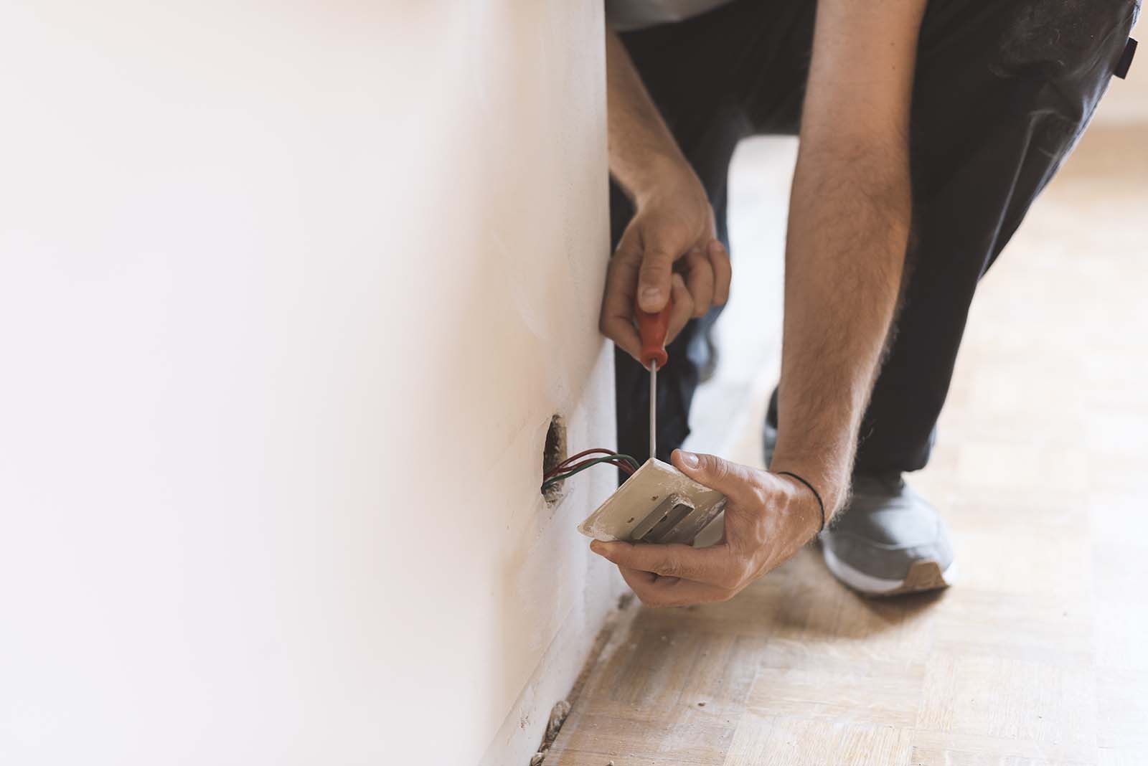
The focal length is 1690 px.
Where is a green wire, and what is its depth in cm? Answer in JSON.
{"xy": [588, 465], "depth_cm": 124.9}
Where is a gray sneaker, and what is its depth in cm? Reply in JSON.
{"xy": [885, 538], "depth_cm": 147.3}
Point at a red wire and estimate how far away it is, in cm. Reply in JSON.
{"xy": [585, 462], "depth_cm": 125.3}
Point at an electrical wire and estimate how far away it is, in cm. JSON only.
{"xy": [582, 465], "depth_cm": 125.1}
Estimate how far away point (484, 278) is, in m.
1.116
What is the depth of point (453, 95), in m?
1.063
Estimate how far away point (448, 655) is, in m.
1.105
